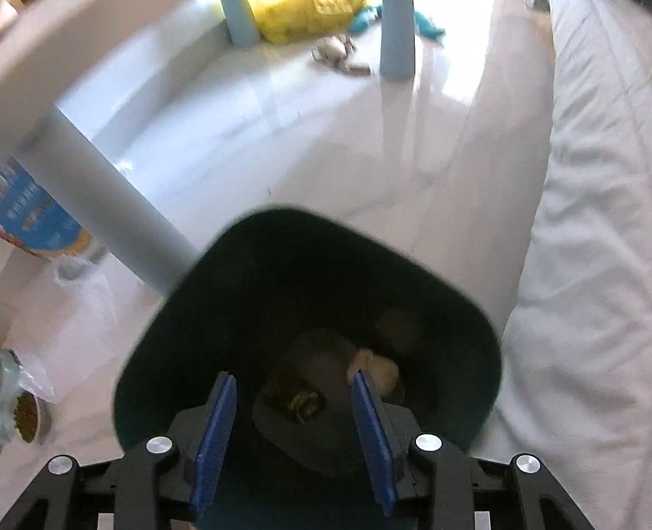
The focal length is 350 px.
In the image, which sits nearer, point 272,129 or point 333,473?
point 333,473

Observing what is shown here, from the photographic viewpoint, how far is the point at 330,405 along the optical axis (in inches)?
16.93

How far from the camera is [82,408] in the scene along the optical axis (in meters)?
0.454

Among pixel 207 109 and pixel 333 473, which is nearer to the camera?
pixel 333 473

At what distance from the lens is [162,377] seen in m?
0.234

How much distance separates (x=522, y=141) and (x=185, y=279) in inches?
27.41

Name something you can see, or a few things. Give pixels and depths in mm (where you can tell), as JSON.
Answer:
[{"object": "dark trash bin", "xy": [160, 353], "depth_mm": 228}, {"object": "dark crumpled wrapper", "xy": [294, 402], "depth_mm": 429}, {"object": "blue bag", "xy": [13, 207], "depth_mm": 399}, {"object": "pet food dish", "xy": [3, 405]}]

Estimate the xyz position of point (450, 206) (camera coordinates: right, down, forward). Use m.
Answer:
(0.212, -0.100, 0.555)

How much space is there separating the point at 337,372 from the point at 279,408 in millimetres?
93

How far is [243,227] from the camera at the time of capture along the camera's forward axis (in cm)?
24.5

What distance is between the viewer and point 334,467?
0.397 metres

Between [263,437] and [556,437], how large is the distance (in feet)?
1.265

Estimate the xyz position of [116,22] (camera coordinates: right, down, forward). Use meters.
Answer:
(-0.120, -0.151, 0.140)

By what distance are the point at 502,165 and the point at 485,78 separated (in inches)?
11.68

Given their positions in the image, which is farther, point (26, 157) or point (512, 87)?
point (512, 87)

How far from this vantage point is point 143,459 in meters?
0.063

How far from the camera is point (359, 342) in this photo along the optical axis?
452mm

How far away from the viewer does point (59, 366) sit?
0.489 meters
